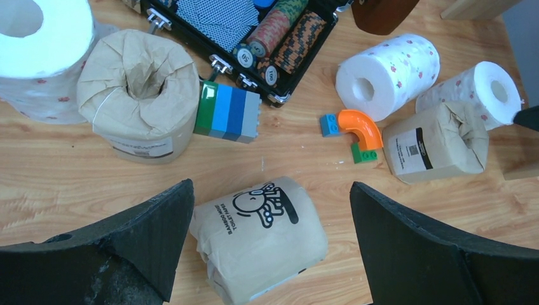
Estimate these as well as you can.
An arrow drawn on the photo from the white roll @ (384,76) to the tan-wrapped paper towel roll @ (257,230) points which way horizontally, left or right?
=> Left
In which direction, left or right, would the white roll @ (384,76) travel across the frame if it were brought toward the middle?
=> Left
